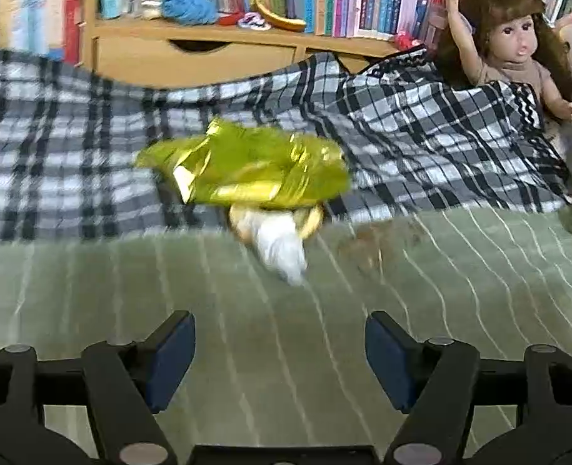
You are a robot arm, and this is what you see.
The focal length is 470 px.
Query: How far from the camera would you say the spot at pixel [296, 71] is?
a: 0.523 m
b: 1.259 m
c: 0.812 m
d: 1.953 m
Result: a
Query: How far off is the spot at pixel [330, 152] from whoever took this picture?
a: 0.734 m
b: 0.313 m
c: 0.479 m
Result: b
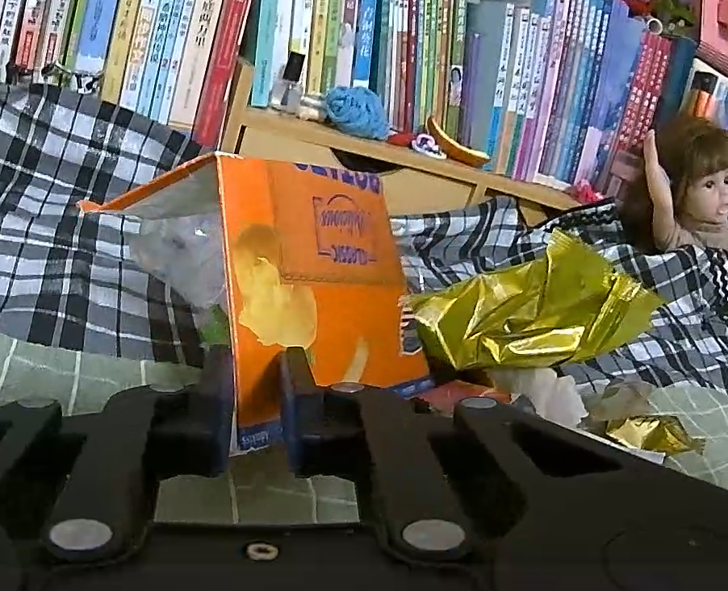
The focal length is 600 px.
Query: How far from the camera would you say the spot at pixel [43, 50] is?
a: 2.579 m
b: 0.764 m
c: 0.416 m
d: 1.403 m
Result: c
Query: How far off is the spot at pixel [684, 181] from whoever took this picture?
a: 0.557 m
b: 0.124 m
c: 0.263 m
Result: a
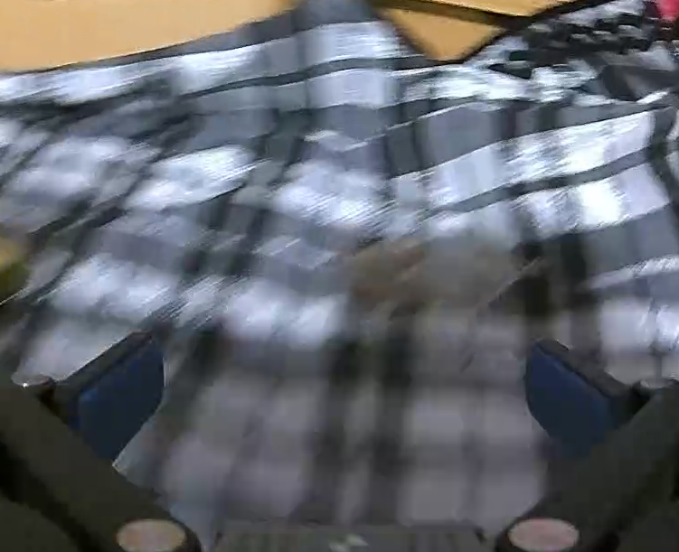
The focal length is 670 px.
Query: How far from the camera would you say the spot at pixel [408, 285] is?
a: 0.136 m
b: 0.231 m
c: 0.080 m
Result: b
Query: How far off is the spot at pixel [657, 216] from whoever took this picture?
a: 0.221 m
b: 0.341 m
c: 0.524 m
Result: a
